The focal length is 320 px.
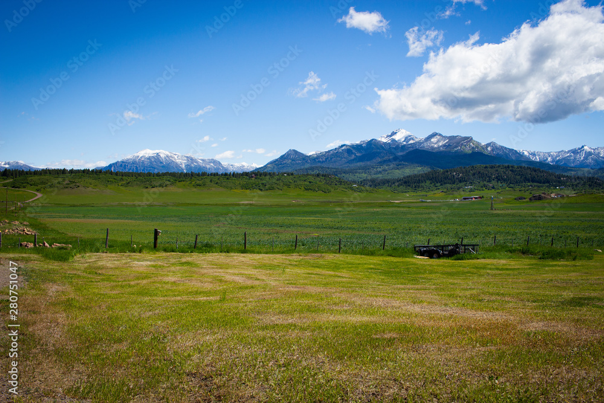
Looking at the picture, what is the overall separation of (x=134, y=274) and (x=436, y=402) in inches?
692

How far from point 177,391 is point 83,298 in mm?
8429

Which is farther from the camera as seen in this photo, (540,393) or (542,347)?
(542,347)

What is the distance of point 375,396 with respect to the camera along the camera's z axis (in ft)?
19.6

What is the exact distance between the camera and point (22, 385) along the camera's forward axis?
637cm

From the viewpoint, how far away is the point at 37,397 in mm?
6012

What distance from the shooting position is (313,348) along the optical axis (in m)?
7.80

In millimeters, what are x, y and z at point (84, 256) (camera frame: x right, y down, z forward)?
(-16143, 4086, 24109)

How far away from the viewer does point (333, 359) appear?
727 cm

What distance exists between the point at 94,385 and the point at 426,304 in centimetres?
1067

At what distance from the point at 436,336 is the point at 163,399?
653 cm

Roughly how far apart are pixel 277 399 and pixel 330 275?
636 inches

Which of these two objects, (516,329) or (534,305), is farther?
(534,305)

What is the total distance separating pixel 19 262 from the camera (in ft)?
60.5

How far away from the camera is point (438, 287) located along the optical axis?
17438mm

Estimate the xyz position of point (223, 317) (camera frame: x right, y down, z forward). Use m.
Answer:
(-2.48, 3.65, 10.22)

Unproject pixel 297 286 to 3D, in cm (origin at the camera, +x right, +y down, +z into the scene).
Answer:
(-23, 431, 1642)

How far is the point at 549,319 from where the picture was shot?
31.5ft

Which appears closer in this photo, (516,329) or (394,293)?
(516,329)

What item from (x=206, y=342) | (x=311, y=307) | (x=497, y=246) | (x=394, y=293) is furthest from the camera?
(x=497, y=246)

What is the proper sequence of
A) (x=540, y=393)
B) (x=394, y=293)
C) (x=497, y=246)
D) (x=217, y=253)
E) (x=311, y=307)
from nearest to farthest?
(x=540, y=393)
(x=311, y=307)
(x=394, y=293)
(x=217, y=253)
(x=497, y=246)

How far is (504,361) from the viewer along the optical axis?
6.95 m

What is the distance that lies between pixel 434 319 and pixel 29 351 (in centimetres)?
1074
